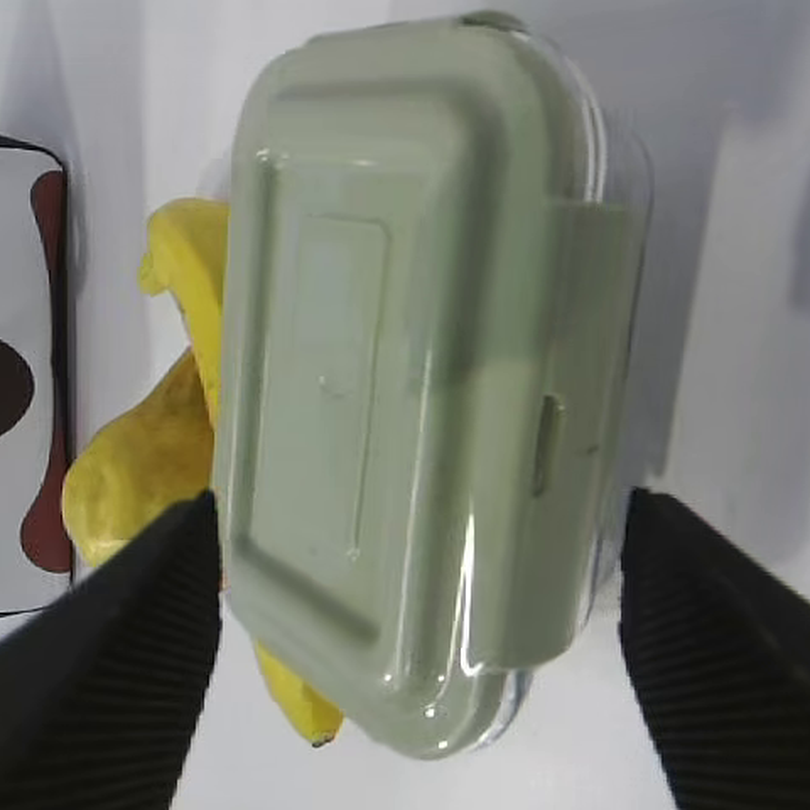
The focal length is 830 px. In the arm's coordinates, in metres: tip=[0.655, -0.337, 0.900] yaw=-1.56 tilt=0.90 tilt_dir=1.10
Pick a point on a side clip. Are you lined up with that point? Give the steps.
Side clip: at (554, 442)
Where the gripper would land if it went straight down: (556, 512)
Error right in the image: about 0.000 m
Error up in the image: about 0.012 m
Image right, in the arm's axes = (cos(yaw), sin(yaw)) = (cos(-1.56), sin(-1.56)) = (0.011, -1.000)
Image up, in the arm's axes = (-sin(yaw), cos(yaw)) = (1.000, 0.011)
Move = error right * image right + error up * image up = 0.000 * (0.011, -1.000) + 0.012 * (1.000, 0.011) = (0.012, 0.000) m
New position = tip + move = (0.655, -0.337) + (0.012, 0.000) = (0.667, -0.337) m
Distance to move = sqrt(0.012^2 + 0.000^2) = 0.012 m
Lined up (within 0.02 m)? 0.012 < 0.02, so yes
